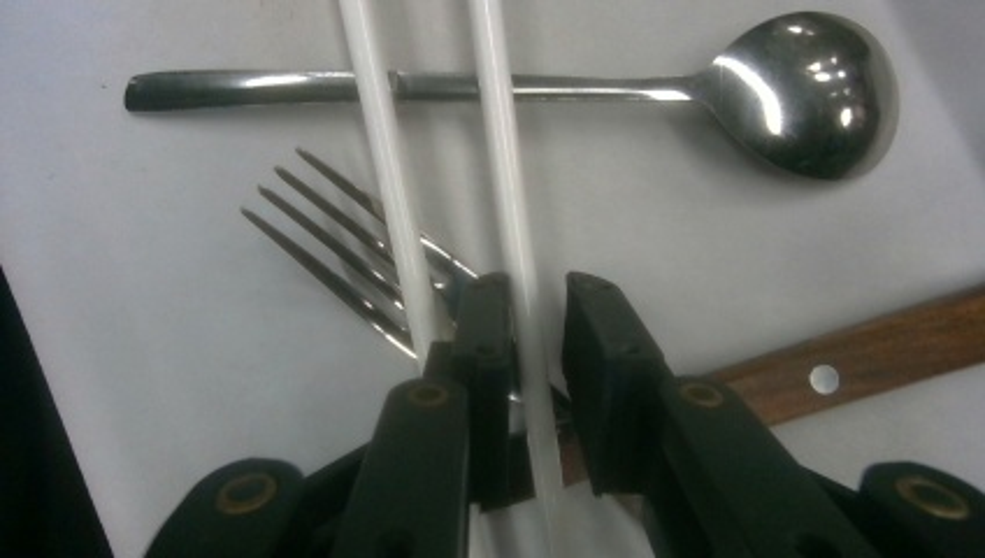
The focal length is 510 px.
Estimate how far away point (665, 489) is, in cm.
6.4
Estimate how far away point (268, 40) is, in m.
0.12
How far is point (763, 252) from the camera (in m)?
0.12
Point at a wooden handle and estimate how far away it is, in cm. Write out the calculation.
Pixel: (858, 349)
Endpoints: (847, 328), (868, 395)
Size in pixels = √((868 − 847)² + (395 − 328)²) = 70 px
True size ≈ 1.4 cm
Depth = focal length × true size ÷ size in pixels = 510 × 1.4 ÷ 70 = 10.2 cm
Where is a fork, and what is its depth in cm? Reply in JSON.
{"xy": [328, 240], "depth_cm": 11.8}
